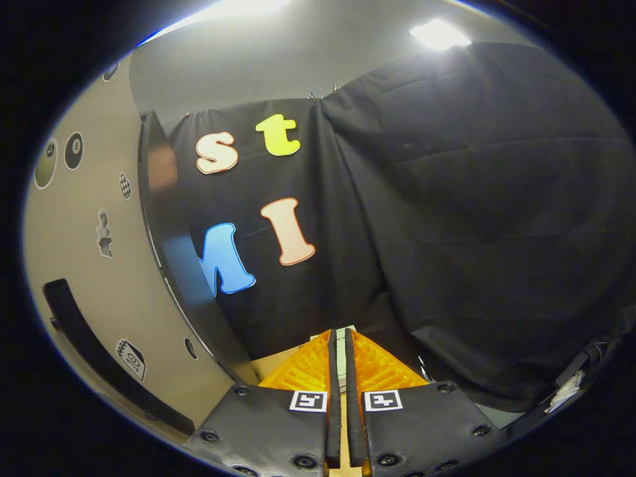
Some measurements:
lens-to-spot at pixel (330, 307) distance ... 37.3 inches
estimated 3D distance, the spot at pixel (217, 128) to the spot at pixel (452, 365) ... 65.7 inches
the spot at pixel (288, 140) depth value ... 37.2 inches
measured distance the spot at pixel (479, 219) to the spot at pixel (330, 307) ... 30.1 inches
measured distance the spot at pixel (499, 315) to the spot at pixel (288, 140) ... 50.2 inches
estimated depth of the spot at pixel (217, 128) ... 31.6 inches
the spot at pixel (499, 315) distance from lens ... 20.4 inches
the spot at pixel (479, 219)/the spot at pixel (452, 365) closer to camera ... the spot at pixel (479, 219)
